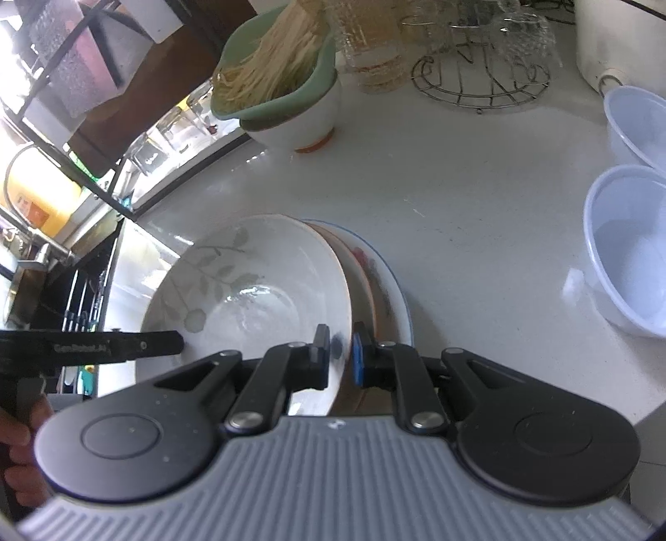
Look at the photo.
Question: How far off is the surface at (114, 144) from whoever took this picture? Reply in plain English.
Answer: Close to 0.390m.

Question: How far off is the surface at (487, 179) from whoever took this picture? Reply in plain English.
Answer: Close to 0.226m.

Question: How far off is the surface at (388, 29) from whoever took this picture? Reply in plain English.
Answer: Close to 0.289m.

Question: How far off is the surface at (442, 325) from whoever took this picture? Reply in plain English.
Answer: Close to 0.189m.

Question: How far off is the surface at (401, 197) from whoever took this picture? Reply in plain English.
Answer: Close to 0.251m.

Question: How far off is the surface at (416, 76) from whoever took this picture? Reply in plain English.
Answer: Close to 0.322m.

